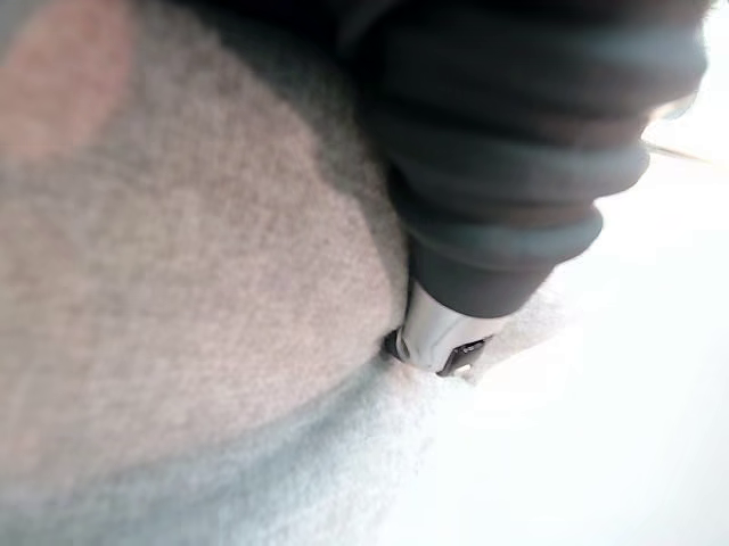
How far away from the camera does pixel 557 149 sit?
0.064m

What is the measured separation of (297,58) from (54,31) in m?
0.037

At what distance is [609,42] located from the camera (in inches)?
2.01

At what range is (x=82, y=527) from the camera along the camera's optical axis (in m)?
0.104

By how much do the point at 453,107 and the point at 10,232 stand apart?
0.074m

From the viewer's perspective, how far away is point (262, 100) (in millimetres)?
68

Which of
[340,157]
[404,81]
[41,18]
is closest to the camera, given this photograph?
[41,18]

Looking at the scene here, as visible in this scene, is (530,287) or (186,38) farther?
(530,287)

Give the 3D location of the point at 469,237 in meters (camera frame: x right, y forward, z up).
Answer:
(0.021, 0.077, 0.010)

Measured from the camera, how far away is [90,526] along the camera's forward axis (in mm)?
105

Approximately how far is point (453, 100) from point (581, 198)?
3.2 centimetres

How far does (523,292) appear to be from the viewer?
0.087 meters

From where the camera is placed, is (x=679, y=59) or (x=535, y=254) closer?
(x=679, y=59)

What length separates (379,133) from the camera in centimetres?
7.5

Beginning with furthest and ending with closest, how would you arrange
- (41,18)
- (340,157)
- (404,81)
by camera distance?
(340,157)
(404,81)
(41,18)

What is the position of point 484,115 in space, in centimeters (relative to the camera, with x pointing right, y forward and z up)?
(2.0, 6.3, 3.1)

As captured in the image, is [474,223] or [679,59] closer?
[679,59]

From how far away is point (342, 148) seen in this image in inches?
3.46

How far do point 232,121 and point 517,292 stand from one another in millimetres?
75

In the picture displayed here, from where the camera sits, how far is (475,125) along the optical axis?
0.065 m

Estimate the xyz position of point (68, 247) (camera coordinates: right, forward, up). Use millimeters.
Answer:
(-83, 94, 10)

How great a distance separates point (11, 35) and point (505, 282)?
9.6cm

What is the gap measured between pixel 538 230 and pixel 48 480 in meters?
0.140
